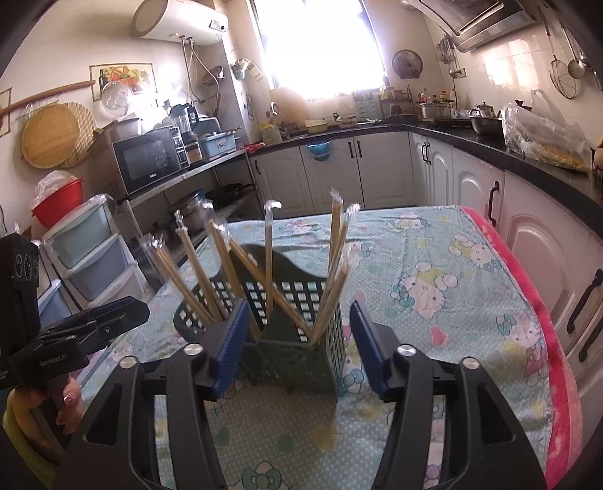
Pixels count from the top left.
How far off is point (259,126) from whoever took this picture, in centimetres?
It's roughly 207.5 centimetres from the lens.
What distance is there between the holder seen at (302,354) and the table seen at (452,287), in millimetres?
I'd say 273 millimetres.
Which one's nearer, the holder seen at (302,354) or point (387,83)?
Looks like the holder seen at (302,354).
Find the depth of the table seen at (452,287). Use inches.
The depth is 12.1 inches.
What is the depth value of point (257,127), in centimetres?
Somewhere near 209.1 centimetres.
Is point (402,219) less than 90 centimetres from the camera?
yep
